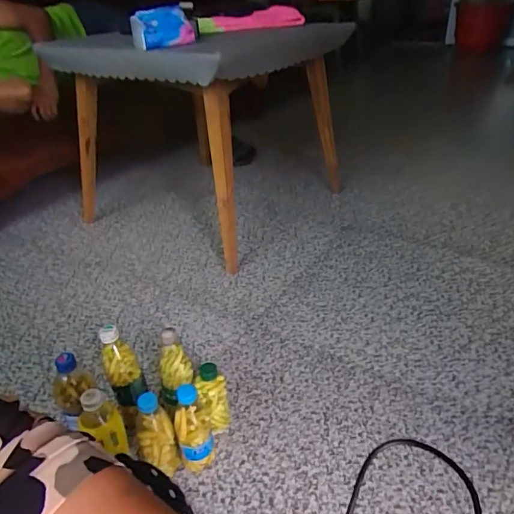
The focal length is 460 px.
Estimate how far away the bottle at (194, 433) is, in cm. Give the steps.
Edges: (181, 384), (201, 470)
True span ~ 15.2 cm
Span in pixels = sqrt((201 - 181)**2 + (470 - 384)**2) = 88 px
Distance from the camera = focal length * true span / span in pixels = 460 * 15.2 / 88 = 79.5 cm
